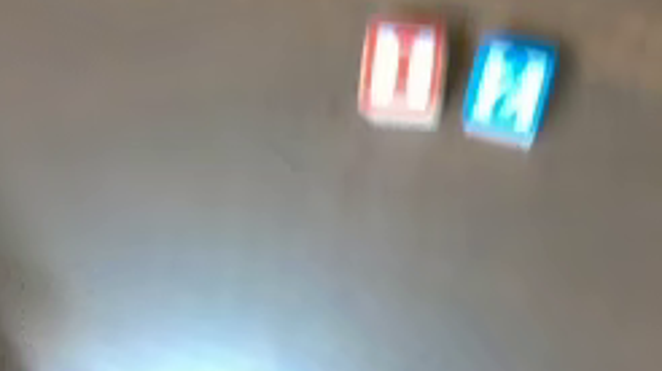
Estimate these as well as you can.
- the red-and-white block seen at (405,57) real width: 1.3 in.
